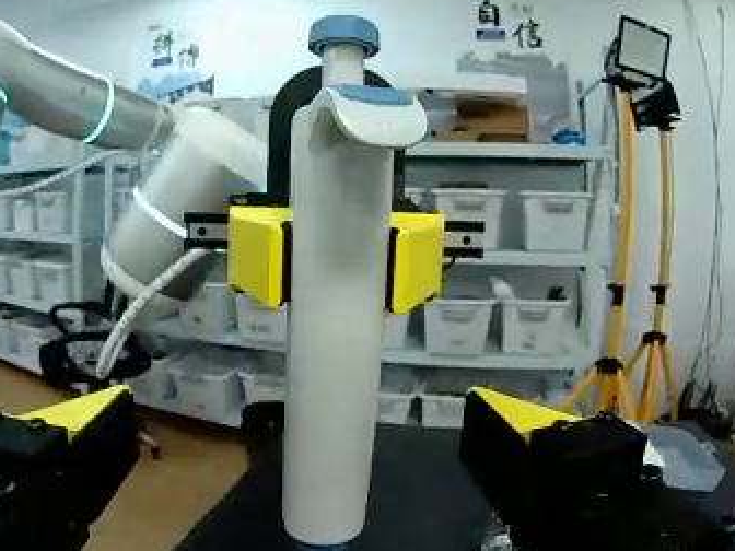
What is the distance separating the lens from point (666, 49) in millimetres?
1371

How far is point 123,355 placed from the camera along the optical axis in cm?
165.5

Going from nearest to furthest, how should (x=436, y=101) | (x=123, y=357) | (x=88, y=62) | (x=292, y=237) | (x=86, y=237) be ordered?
(x=292, y=237) → (x=123, y=357) → (x=436, y=101) → (x=86, y=237) → (x=88, y=62)

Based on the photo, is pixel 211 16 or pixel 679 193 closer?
pixel 679 193

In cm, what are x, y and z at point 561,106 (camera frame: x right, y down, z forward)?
(101.3, -82.7, 209.8)

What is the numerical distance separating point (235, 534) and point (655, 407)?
2.443 meters

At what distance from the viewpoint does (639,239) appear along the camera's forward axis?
2057 millimetres

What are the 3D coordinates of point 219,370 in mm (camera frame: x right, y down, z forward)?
(-682, 458, 2067)

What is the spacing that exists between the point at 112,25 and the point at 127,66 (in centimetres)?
42.5

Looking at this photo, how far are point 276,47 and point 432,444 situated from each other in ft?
7.719

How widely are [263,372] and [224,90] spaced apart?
1592 mm

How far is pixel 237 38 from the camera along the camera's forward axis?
237.0cm

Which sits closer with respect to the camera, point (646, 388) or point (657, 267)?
point (646, 388)

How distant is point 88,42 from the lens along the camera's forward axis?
2.578 meters

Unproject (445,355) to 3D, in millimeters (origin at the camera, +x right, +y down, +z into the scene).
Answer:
(313, 319, 1810)

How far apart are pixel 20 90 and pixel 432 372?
1991 mm

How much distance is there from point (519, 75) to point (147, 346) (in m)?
2.464

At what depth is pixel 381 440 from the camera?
65.4cm

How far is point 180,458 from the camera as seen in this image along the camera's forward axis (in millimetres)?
1819

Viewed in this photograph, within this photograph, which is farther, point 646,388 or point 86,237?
point 86,237

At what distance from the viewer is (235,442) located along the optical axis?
2038mm

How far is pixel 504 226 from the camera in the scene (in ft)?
6.114

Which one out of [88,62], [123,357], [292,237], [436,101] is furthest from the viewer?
[88,62]
